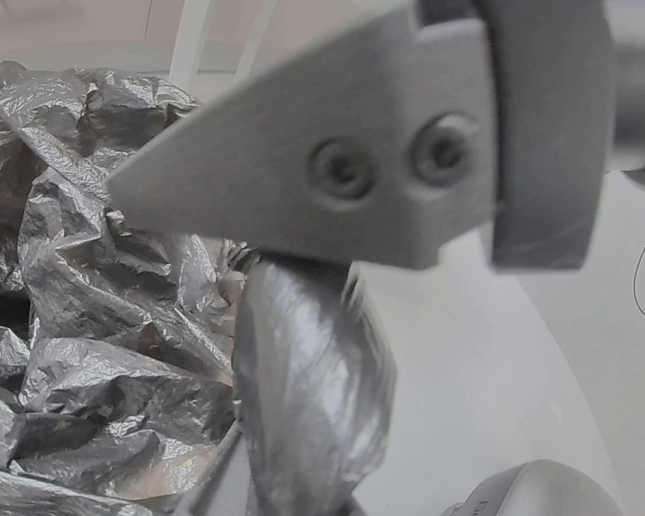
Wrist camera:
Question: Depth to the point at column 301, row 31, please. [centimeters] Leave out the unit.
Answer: 70.8

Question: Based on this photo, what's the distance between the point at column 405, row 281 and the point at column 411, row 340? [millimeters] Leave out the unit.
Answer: 127

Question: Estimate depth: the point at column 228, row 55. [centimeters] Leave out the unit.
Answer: 68.1

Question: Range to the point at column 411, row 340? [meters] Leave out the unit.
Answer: 0.540

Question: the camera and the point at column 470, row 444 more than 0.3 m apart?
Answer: yes

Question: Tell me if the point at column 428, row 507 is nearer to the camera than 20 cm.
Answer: no

